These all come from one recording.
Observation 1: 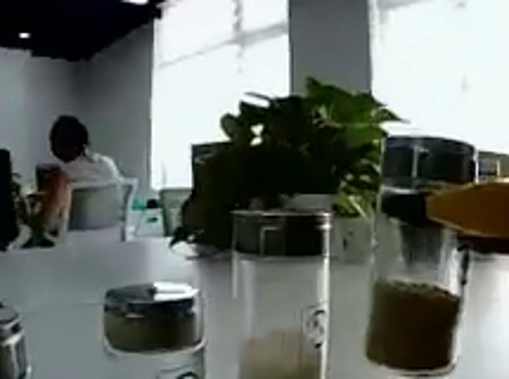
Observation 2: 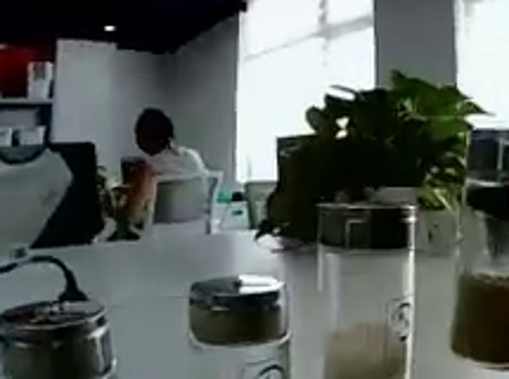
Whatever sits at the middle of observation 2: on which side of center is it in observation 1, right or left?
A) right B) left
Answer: B
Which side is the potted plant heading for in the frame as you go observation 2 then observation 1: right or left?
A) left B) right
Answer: A
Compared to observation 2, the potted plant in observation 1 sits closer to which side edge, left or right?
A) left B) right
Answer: A
